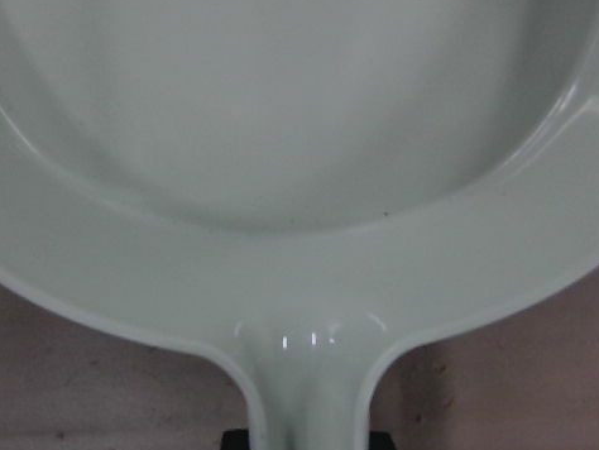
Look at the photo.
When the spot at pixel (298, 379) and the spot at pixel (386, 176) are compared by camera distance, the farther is the spot at pixel (386, 176).
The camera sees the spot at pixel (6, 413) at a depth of 20.9 cm.
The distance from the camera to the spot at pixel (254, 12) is 18.3 cm.
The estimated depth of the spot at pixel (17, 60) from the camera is 17.9 cm.
